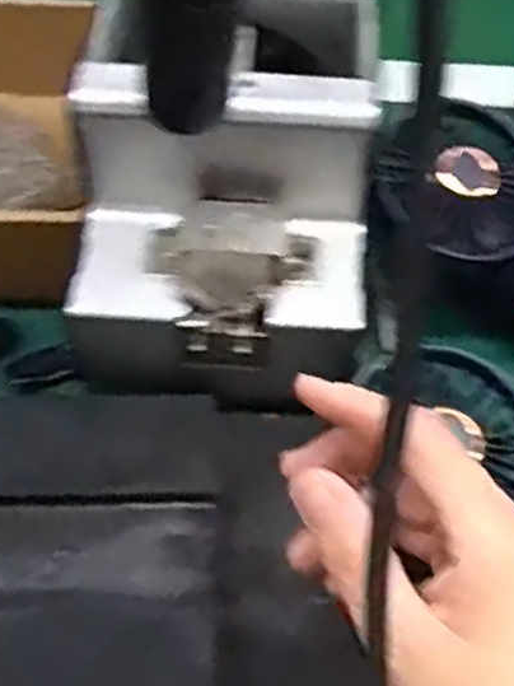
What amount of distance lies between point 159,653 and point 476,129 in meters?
0.27

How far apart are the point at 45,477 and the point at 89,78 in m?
0.17

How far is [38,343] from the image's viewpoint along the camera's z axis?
477 millimetres

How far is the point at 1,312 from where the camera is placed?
0.49 meters

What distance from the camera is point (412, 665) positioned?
265 millimetres

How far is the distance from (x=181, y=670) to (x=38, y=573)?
0.07 metres

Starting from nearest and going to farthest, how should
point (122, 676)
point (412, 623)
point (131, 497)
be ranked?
1. point (412, 623)
2. point (122, 676)
3. point (131, 497)

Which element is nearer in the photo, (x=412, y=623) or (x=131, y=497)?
(x=412, y=623)

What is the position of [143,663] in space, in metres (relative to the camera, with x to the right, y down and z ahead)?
(-0.042, 0.119, 0.361)

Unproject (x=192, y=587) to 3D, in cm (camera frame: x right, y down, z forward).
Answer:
(-2.5, 9.7, 38.1)

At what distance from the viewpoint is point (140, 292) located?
15.50 inches

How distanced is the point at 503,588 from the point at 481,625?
13 mm

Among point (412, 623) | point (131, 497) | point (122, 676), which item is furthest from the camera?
point (131, 497)

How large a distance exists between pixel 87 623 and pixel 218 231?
0.534ft

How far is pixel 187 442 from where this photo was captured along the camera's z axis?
1.335 feet

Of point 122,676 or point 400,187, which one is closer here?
point 122,676

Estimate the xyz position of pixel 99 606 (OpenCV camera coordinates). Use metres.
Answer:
(-0.062, 0.103, 0.377)

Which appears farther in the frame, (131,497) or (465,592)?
(131,497)

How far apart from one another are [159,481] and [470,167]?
204 millimetres

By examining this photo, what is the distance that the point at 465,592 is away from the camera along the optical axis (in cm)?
27.9

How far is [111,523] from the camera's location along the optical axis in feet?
1.29

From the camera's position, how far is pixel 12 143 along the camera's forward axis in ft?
1.77

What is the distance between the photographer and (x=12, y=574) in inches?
15.17
